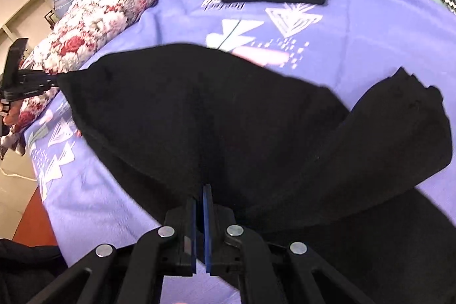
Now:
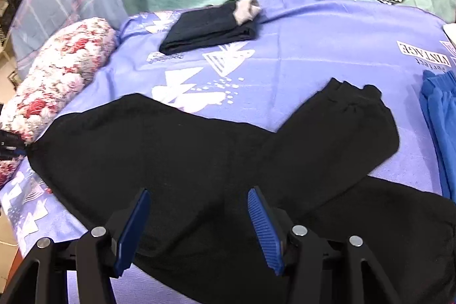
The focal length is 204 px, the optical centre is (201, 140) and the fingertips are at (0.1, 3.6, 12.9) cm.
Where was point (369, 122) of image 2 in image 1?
[428, 129]
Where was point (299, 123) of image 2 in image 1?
[367, 109]
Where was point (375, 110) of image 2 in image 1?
[436, 116]
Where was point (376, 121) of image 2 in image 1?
[434, 130]
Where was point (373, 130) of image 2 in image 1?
[430, 141]
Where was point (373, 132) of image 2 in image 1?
[429, 143]
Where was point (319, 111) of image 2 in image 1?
[386, 100]
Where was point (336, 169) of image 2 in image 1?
[393, 171]
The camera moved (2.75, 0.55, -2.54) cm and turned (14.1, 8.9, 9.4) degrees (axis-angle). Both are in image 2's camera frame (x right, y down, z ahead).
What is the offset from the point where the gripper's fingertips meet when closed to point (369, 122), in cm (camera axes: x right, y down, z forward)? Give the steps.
In image 1: (428, 129)
Lens distortion: too large to triangulate
Depth ≈ 17.0 cm
Right of the camera ≈ 18.8 cm
Down from the camera ≈ -2.0 cm
Offset = (right, down, depth) - fingertips = (18.8, -2.0, 17.0) - (0.1, 3.6, 12.9) = (18.7, -5.6, 4.1) cm
Is that point where the fingertips would close? no
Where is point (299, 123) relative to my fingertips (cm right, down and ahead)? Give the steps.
In image 1: (367, 109)
Lens distortion: too large to triangulate
Depth ≈ 21.3 cm
Right of the camera ≈ 11.2 cm
Down from the camera ≈ -1.9 cm
Offset = (right, down, depth) - fingertips = (11.2, -1.9, 21.3) - (0.1, 3.6, 12.9) = (11.1, -5.5, 8.4) cm
Is that point where the fingertips would close? no
